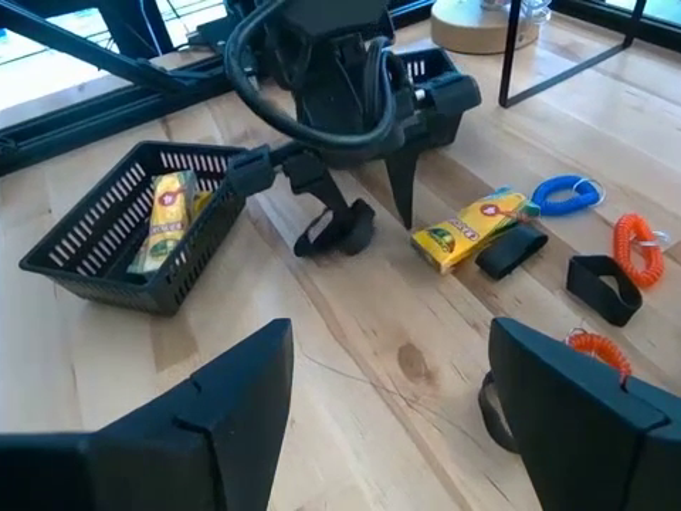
**Question:** Lateral offset, tool tip to the black clip @ (334, 230)?
**Answer:** 3.0 cm left

**Question:** How far off is the black basket @ (64, 256) from the hand's fingertips?
**Answer:** roughly 33.2 cm

**Question:** Determine the axial distance between the fingertips and the black clip @ (334, 230).
**Answer:** roughly 25.1 cm

